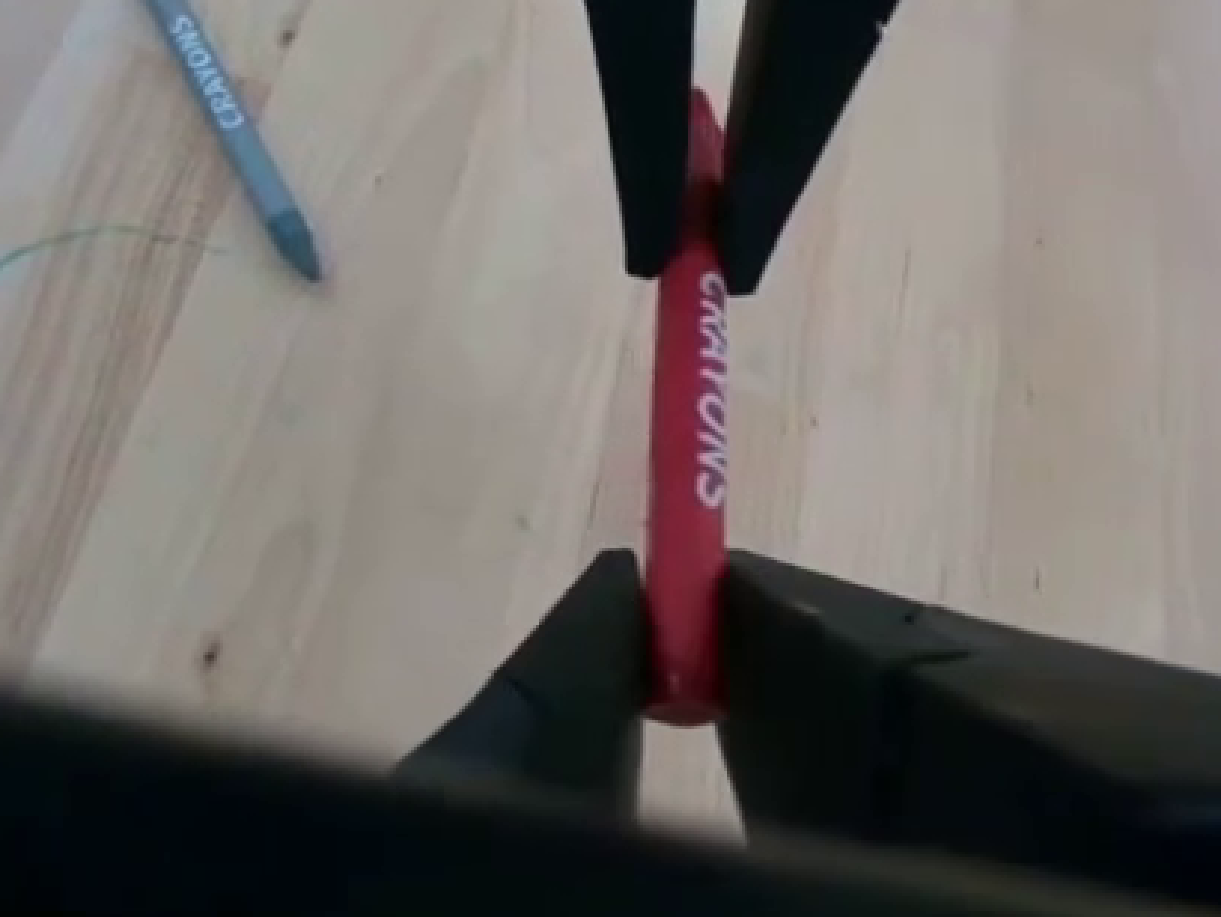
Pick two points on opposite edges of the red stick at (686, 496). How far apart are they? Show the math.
Actual size ≈ 6.8 cm
Opposite edges: (680, 725), (698, 94)
Apparent size = √((698 − 680)² + (725 − 94)²) = 631 px
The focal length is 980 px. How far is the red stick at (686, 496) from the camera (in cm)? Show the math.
Distance = focal length × actual size ÷ apparent size = 980 × 6.8 ÷ 631 = 10.6 cm
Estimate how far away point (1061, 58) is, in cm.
28.8
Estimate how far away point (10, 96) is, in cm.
21.2
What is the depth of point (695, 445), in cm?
10.2
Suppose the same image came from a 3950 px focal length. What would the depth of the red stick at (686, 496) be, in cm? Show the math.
Distance = focal length × actual size ÷ apparent size = 3950 × 6.8 ÷ 631 = 42.6 cm
